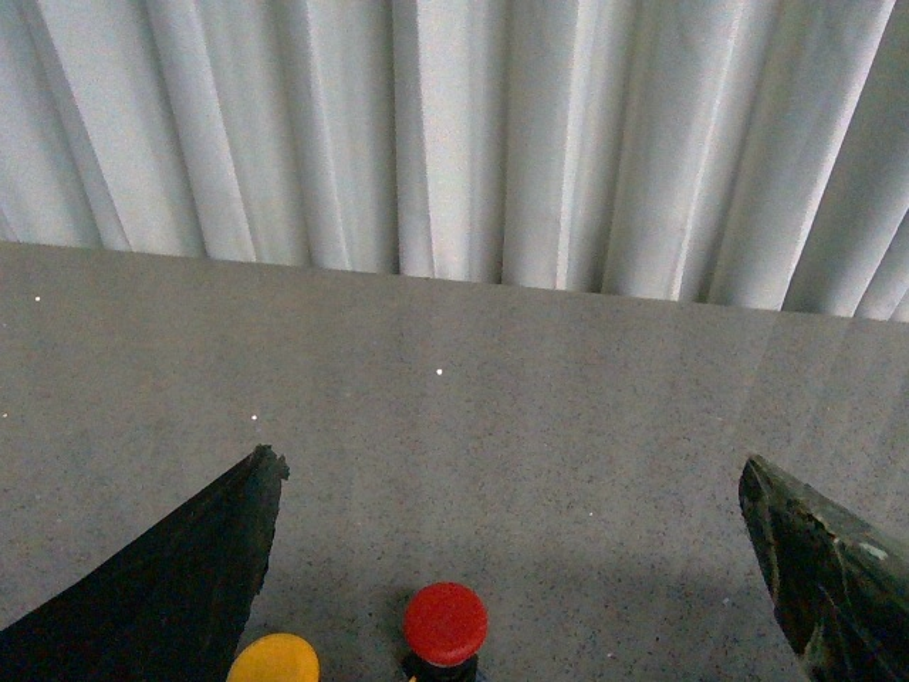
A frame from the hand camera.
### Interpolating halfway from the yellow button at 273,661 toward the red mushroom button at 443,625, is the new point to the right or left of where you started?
right

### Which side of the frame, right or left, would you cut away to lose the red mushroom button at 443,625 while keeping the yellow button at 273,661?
right

